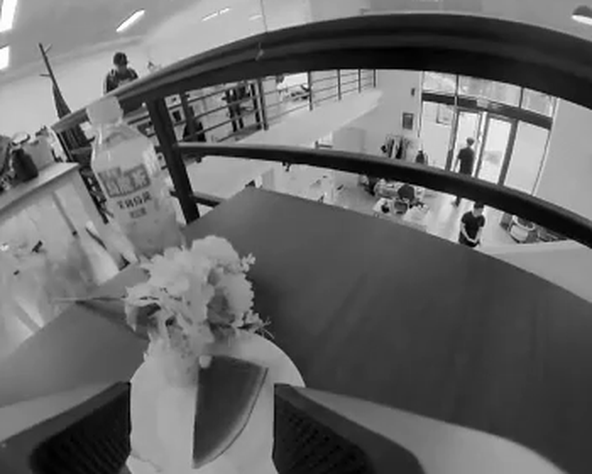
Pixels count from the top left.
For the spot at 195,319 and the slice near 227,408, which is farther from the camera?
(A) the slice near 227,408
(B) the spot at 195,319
(B)
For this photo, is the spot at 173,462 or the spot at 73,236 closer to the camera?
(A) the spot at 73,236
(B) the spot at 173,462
(B)
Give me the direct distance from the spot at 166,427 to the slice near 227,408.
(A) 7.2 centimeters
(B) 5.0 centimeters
(B)
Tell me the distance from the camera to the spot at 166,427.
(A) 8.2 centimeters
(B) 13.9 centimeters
(B)
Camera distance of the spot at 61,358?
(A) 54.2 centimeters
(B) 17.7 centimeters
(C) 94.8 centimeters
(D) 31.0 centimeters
(B)
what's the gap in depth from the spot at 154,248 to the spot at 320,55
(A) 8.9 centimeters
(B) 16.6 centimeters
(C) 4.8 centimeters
(B)
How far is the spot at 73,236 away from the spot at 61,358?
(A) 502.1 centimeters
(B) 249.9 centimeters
(B)
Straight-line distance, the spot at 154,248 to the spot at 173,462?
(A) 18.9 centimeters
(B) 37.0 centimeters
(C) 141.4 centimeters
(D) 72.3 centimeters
(A)
